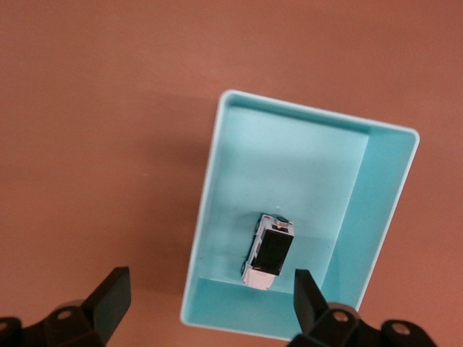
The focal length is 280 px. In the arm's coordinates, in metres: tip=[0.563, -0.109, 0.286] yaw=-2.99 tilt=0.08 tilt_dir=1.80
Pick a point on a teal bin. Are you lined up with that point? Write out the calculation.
Teal bin: at (328, 170)
Where the gripper would land: (223, 177)
Gap right in the image ≈ 0.164 m
Gap up in the image ≈ 0.009 m
Image right, in the arm's axes = (cos(yaw), sin(yaw)) = (cos(-2.99), sin(-2.99)) = (-0.989, -0.151)
Image up, in the arm's axes = (-sin(yaw), cos(yaw)) = (0.151, -0.989)
Move = gap right * image right + gap up * image up = 0.164 * (-0.989, -0.151) + 0.009 * (0.151, -0.989) = (-0.161, -0.034) m
New position = tip + move = (0.563, -0.109) + (-0.161, -0.034) = (0.402, -0.143) m
Distance to move = sqrt((-0.161)^2 + (-0.034)^2) = 0.165 m
Lined up (within 0.02 m)? 0.165 >= 0.02, so no
